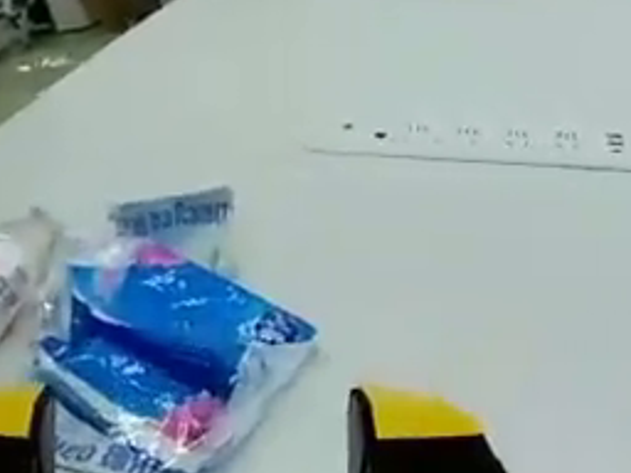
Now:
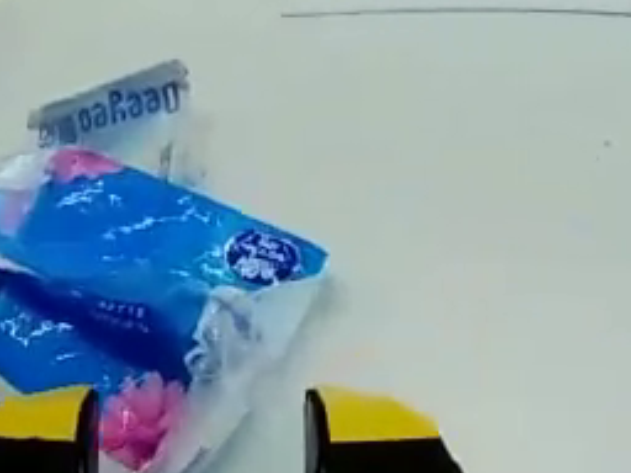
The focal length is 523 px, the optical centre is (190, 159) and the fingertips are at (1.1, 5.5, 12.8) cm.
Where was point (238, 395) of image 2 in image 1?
[256, 407]
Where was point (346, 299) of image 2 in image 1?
[328, 359]
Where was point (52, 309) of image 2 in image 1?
[140, 349]
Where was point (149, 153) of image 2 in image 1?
[203, 252]
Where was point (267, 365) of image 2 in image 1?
[275, 392]
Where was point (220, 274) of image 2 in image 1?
[250, 336]
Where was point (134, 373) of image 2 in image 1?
[190, 389]
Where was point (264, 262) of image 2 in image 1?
[277, 332]
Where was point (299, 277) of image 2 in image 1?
[298, 342]
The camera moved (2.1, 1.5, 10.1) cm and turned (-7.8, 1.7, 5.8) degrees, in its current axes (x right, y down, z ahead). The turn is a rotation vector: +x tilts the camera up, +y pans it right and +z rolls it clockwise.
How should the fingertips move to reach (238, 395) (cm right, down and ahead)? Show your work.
Same point in image 1: (256, 407)
Lens distortion: too large to triangulate
Depth by eye: about 13.2 cm
Right of the camera: about 1.3 cm
Down from the camera: about 6.4 cm
Offset = (right, down, depth) - fingertips = (1.3, 6.4, 13.2) - (1.1, 5.5, 12.8) = (0.2, 0.9, 0.4) cm
Between the fingers? yes
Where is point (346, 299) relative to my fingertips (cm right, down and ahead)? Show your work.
Same point in image 1: (328, 359)
Lens distortion: too large to triangulate
Depth by eye: about 16.2 cm
Right of the camera: about 5.1 cm
Down from the camera: about 4.6 cm
Offset = (right, down, depth) - fingertips = (5.1, 4.6, 16.2) - (1.1, 5.5, 12.8) = (4.0, -0.9, 3.4) cm
Between the fingers? no
